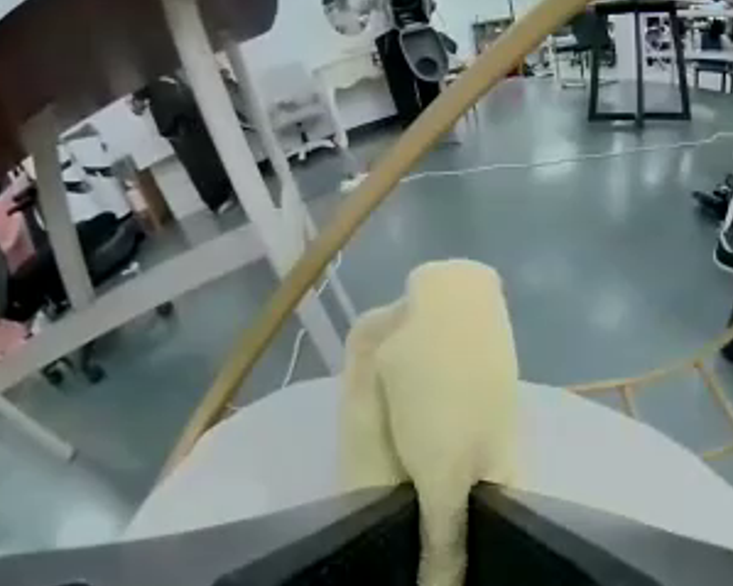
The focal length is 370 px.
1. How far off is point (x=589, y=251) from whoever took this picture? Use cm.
approx. 97.4 centimeters
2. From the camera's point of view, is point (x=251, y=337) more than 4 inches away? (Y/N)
Y
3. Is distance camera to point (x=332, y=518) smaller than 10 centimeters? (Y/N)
Y
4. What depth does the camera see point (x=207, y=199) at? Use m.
approx. 2.676 meters
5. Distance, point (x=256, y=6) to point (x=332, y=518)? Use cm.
approx. 55.9 centimeters
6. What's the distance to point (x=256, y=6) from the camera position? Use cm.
approx. 41.6 centimeters
